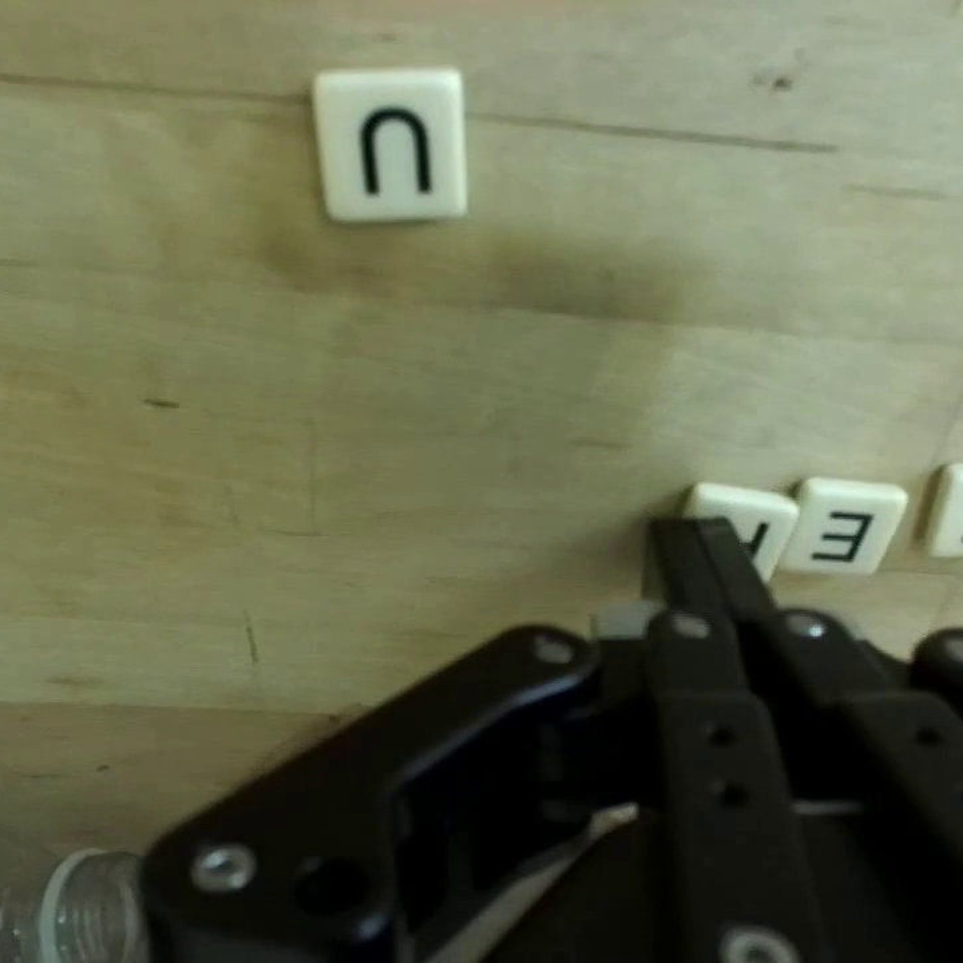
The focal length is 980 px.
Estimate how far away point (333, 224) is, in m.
0.138
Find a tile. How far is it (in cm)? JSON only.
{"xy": [389, 111], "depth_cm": 12.6}
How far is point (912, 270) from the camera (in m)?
0.147
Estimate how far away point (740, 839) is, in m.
0.081
